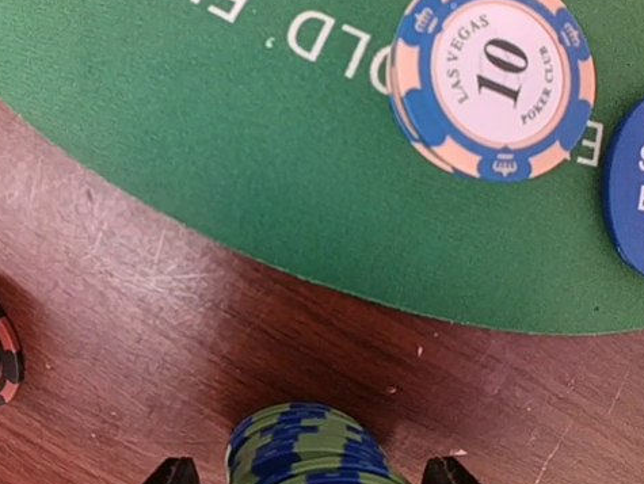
Prompt: Determine whether the surface at <567, 401> or the surface at <148, 145> is closer to the camera.
Response: the surface at <148, 145>

Prompt: checking depth order, the surface at <517, 22> or the surface at <178, 388> nearer the camera?
Response: the surface at <517, 22>

Prompt: I want to know how far the surface at <529, 201> is from the camera.
Response: approx. 9.7 centimetres

Prompt: The surface at <178, 388> and the surface at <529, 201>: distance?
Response: approx. 9.6 centimetres

